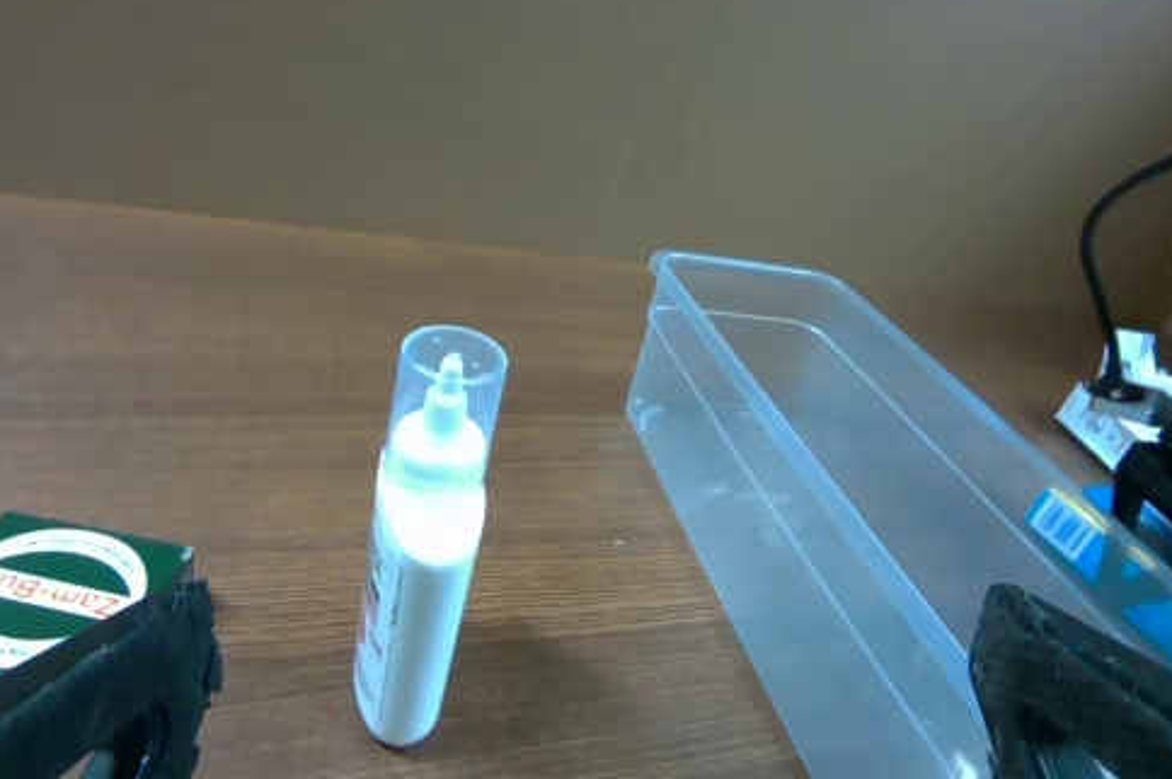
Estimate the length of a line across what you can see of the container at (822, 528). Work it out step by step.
True span: about 15.7 cm
Edges: (708, 574), (1003, 422)
Span in pixels = sqrt((1003 - 708)^2 + (574 - 422)^2) = 332 px
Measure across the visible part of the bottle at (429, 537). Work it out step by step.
True span: about 2.9 cm
Edges: (374, 529), (477, 544)
Span in pixels = sqrt((477 - 374)^2 + (544 - 529)^2) = 104 px
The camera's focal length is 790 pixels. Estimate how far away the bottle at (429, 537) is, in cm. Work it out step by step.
Depth = focal length * true span / span in pixels = 790 * 2.9 / 104 = 22.0 cm
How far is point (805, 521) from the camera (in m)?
0.30
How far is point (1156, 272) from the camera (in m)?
0.90
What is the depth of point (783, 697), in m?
0.31
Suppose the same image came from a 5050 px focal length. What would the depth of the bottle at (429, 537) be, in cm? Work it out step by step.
Depth = focal length * true span / span in pixels = 5050 * 2.9 / 104 = 140.8 cm
